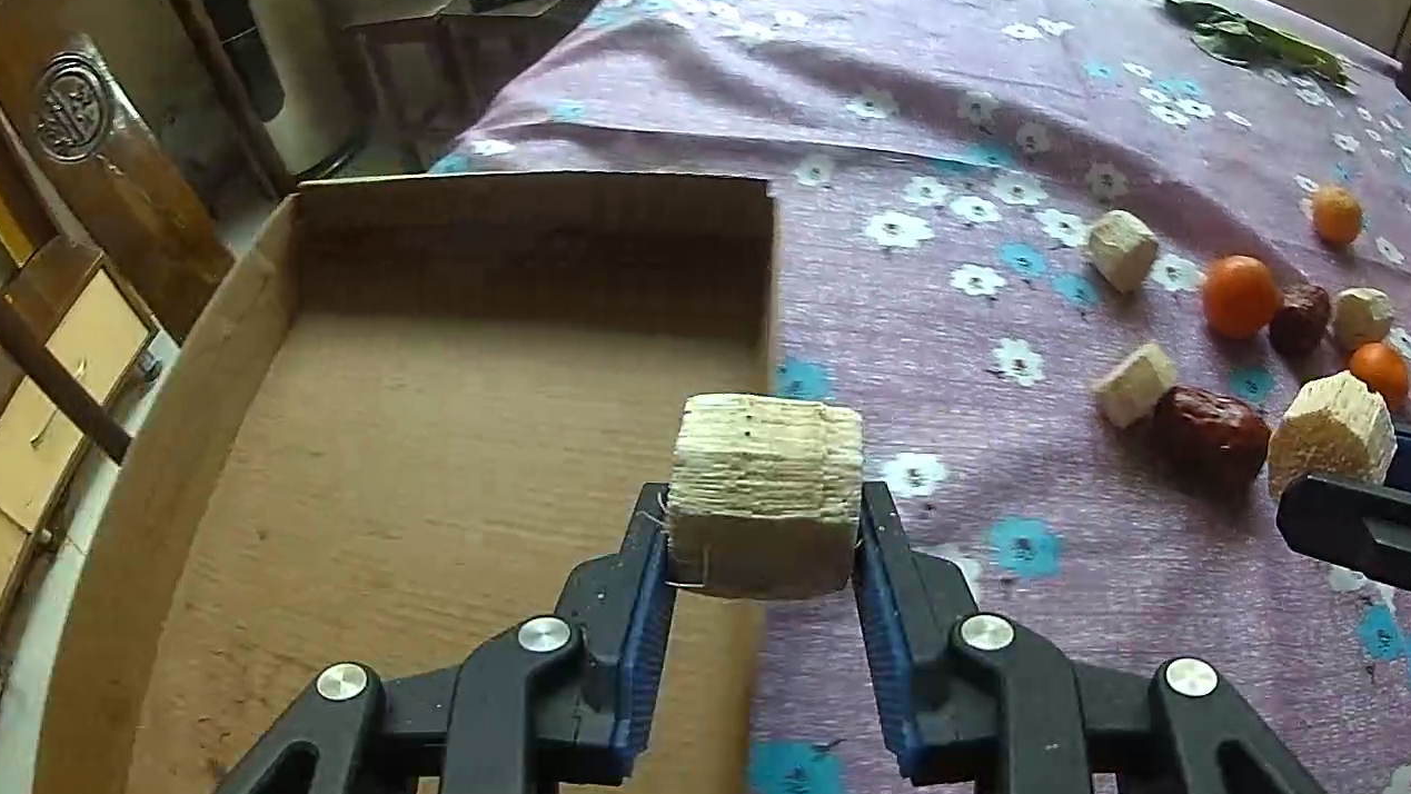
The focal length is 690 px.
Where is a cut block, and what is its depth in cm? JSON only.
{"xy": [764, 485], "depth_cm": 10.2}
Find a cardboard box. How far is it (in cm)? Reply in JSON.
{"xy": [424, 405], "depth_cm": 21.1}
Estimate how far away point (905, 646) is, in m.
0.08
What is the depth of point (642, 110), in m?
0.33
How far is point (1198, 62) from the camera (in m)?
0.42
